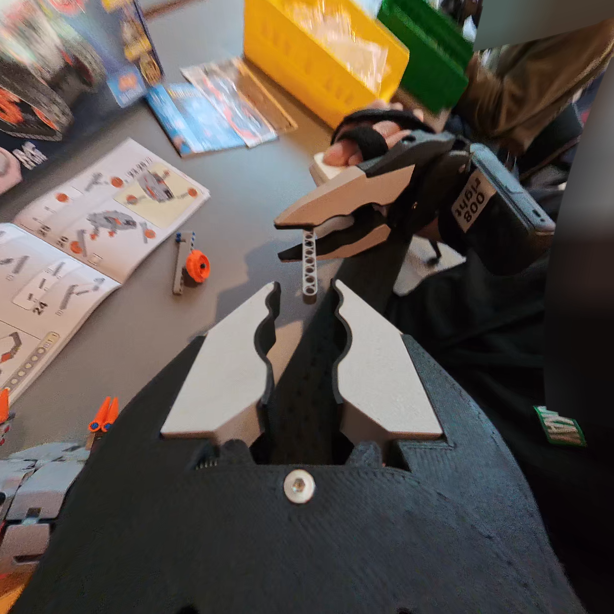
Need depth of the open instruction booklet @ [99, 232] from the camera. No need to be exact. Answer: It's 31 cm away.
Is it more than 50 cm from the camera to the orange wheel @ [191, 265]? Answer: no
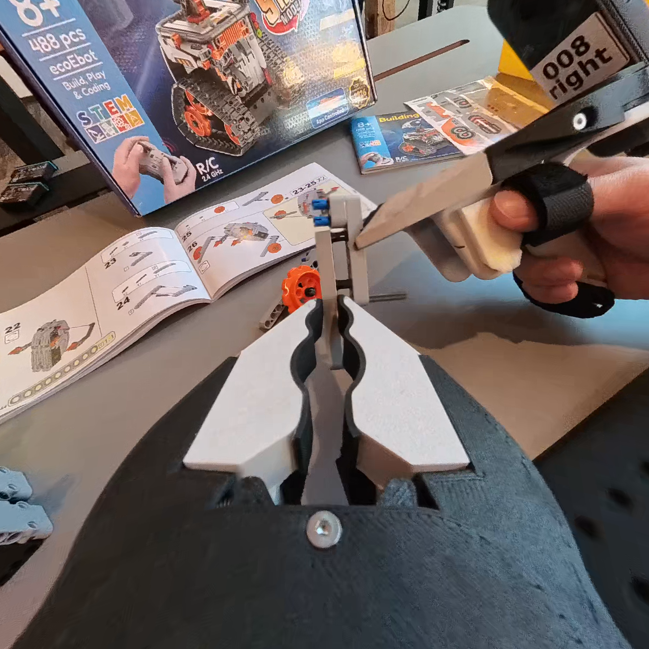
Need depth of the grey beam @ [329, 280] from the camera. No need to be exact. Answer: It's 15 cm away.
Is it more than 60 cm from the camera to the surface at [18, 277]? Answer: no
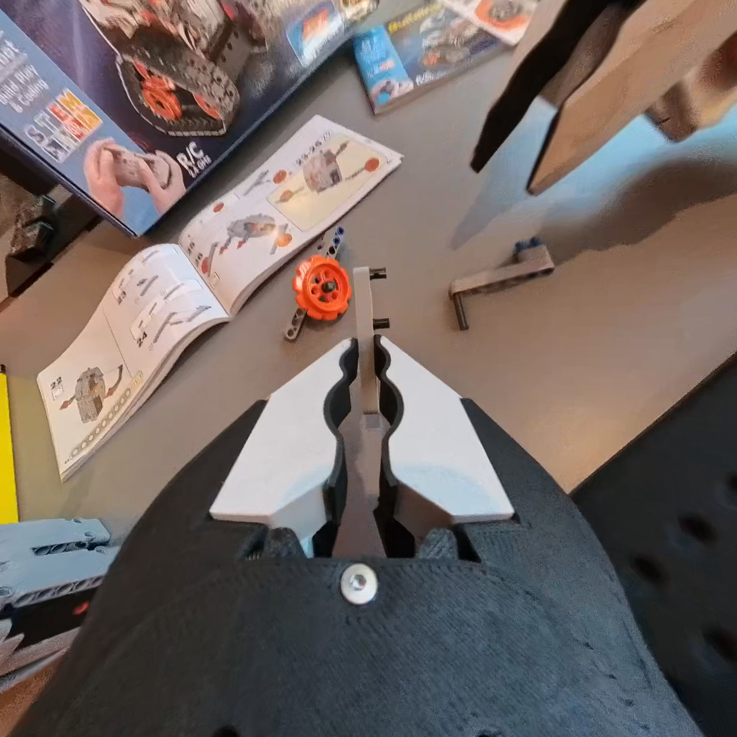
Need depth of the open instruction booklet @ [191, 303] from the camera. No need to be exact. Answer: It's 24 cm away.
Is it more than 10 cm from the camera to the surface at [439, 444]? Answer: no
